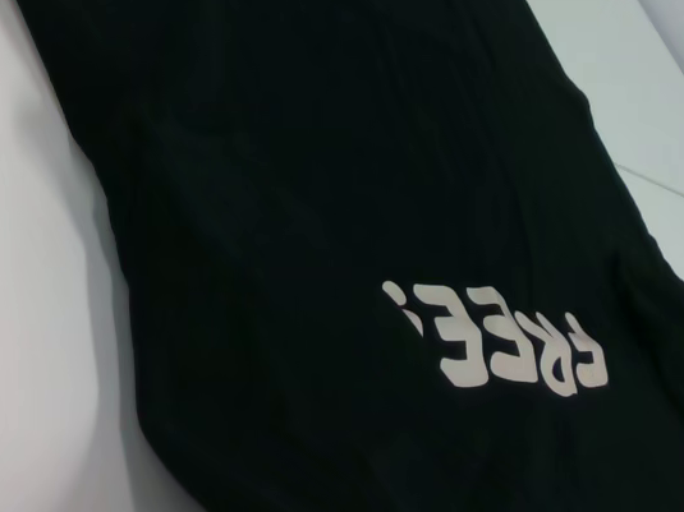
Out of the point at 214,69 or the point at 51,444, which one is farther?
the point at 214,69

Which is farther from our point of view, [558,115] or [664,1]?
[664,1]

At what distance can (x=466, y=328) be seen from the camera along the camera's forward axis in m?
0.37

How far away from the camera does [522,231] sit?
0.47m

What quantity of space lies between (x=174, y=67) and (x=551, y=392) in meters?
0.24

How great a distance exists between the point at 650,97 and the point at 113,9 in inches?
26.79

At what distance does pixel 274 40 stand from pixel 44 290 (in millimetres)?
204

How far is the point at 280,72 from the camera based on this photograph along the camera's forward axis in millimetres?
380

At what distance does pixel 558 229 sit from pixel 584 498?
19.0 centimetres

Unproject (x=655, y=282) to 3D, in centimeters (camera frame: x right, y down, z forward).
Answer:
(21.3, 1.8, 53.3)

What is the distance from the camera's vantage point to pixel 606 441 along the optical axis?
0.40 meters

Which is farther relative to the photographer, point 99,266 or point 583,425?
point 583,425

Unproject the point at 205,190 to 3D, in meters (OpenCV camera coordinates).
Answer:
(-0.048, -0.023, 0.275)

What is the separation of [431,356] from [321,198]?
3.35 inches

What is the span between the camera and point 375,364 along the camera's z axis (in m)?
0.30

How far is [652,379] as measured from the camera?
476 millimetres

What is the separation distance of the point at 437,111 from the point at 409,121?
0.04 meters

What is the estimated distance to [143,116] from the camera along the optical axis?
0.913ft

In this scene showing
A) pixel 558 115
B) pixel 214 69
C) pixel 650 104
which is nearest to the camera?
pixel 214 69

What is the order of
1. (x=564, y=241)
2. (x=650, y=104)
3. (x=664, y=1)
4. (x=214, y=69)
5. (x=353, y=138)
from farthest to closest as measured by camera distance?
(x=664, y=1) > (x=650, y=104) > (x=564, y=241) > (x=353, y=138) > (x=214, y=69)

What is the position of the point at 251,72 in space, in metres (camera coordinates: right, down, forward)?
(-0.042, -0.085, 0.361)

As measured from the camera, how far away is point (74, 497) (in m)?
0.21

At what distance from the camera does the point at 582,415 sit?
40.1 centimetres
